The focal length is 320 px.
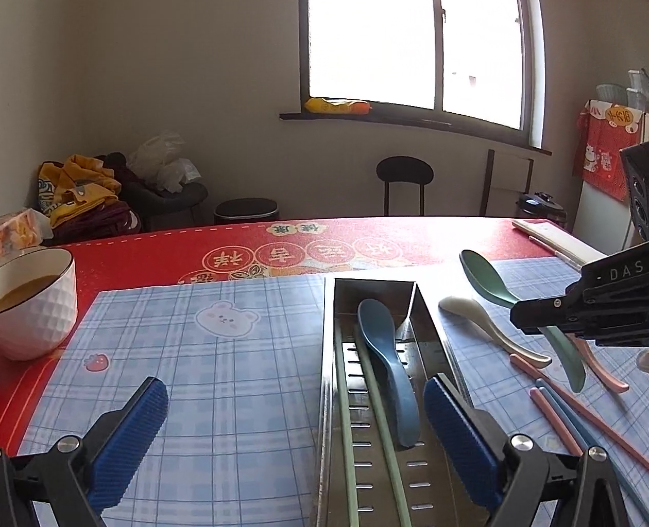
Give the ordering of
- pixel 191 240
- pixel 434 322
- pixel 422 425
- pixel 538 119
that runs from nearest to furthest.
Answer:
pixel 422 425 < pixel 434 322 < pixel 191 240 < pixel 538 119

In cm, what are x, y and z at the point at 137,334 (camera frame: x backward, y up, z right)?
(-26.8, -6.8, -18.3)

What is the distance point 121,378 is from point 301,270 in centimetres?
24.7

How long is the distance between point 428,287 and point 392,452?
23.5 cm

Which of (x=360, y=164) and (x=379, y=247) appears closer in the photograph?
(x=379, y=247)

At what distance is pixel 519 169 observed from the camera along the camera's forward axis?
1.47 metres

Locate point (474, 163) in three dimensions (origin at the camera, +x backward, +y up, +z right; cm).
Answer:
(-139.9, 50.2, 75.0)

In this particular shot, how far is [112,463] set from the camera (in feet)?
0.18

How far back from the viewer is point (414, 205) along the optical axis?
136.6 cm

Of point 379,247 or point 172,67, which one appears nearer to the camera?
point 379,247

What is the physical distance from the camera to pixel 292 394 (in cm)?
22.1

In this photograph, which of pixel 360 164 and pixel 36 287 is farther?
pixel 360 164

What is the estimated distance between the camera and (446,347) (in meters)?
0.22

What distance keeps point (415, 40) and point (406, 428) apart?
5.337ft

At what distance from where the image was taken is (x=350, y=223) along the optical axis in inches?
22.25

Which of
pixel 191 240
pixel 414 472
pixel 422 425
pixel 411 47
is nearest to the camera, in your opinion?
pixel 414 472

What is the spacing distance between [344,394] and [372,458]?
54 millimetres

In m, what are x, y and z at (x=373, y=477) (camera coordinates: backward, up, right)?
(-0.160, -0.129, 0.033)

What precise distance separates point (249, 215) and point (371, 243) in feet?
2.08

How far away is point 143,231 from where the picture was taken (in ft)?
2.80

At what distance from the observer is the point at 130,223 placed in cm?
67.8

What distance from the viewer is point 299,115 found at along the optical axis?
1120 mm

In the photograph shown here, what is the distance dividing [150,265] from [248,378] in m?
0.26
